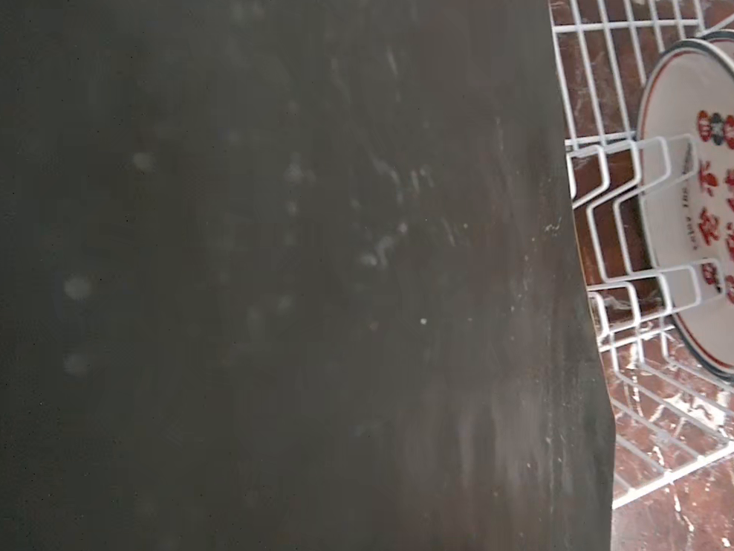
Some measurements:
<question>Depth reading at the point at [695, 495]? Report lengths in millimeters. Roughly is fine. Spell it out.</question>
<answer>Three hundred seventy-seven millimetres</answer>
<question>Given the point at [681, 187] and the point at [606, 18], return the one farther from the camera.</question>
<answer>The point at [606, 18]</answer>
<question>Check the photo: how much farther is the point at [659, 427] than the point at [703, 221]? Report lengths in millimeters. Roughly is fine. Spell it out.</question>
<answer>Fifty-five millimetres</answer>
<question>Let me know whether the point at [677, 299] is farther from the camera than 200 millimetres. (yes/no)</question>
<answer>Yes</answer>
